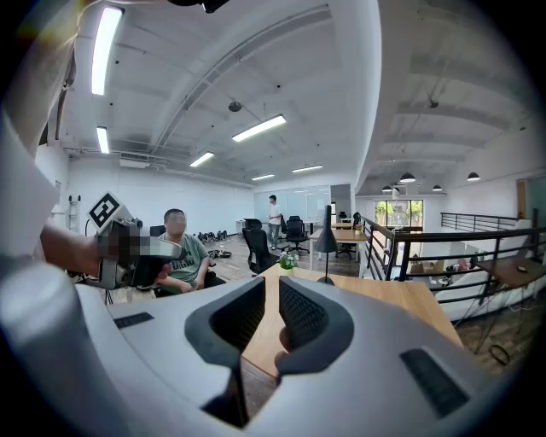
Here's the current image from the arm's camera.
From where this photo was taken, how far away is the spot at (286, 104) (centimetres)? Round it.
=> I'd say 235 cm.
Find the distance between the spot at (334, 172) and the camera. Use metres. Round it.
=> Looks like 5.11 m.
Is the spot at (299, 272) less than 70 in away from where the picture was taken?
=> Yes.
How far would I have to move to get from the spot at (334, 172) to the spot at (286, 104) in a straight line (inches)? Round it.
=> ~145 in
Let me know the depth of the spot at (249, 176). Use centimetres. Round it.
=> 670 cm.
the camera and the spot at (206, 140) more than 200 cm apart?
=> Yes.
